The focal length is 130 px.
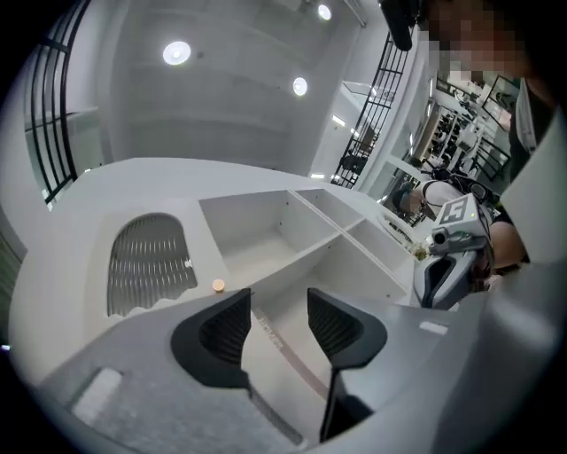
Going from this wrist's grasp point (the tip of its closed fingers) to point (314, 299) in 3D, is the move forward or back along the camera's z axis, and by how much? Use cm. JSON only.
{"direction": "back", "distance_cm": 2.5}

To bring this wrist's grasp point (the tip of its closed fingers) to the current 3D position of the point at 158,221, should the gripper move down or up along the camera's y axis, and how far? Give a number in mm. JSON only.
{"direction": "up", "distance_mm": 64}

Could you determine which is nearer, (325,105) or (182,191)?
(182,191)

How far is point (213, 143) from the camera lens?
332.4cm

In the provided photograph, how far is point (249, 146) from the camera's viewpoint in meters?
3.972

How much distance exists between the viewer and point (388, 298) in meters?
0.359

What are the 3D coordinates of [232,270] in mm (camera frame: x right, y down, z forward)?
(-197, 177, 499)

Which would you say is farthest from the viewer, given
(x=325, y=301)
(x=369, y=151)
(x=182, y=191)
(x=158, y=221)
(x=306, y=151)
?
(x=306, y=151)

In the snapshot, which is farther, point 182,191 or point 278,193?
point 182,191

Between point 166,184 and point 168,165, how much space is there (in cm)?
55.5

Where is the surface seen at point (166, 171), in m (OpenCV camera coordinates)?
(-1.103, -0.516, 0.996)

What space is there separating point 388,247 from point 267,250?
2.002ft

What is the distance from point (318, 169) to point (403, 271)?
18.703 feet

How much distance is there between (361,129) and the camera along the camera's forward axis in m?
3.656

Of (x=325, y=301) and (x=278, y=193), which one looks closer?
(x=325, y=301)

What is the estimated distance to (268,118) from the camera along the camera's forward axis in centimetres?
359.4

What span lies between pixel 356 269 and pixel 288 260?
11.85 inches

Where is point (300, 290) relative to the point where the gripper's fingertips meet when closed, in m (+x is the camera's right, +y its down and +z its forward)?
(0.067, 0.210, 0.398)

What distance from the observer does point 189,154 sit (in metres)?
3.127

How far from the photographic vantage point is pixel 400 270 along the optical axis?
1.757ft

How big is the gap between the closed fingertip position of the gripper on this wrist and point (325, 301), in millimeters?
42

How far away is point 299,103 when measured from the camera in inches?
138.94

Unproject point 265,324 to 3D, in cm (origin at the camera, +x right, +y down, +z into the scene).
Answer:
(-3.6, 21.2, 24.5)

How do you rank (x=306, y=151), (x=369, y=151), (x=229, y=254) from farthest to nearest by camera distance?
(x=306, y=151) > (x=369, y=151) > (x=229, y=254)

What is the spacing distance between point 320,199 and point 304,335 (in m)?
0.722

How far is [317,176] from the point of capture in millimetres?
5703

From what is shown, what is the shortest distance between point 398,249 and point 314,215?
0.464 metres
